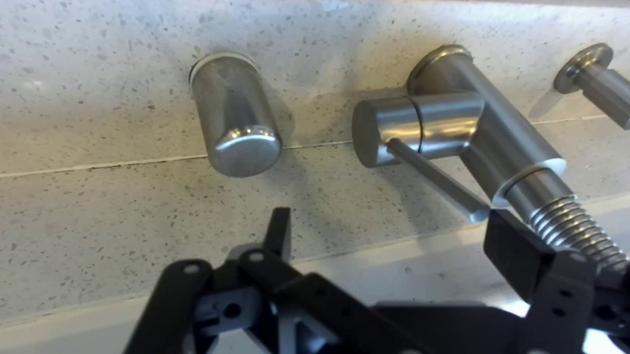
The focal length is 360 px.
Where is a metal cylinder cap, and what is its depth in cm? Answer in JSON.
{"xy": [236, 115], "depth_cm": 19.7}
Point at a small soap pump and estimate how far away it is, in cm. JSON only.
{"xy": [593, 81], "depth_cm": 32.8}
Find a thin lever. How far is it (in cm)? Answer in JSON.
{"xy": [436, 179], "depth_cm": 18.5}
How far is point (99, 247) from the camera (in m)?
0.223
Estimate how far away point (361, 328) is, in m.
0.076
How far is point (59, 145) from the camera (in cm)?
23.8
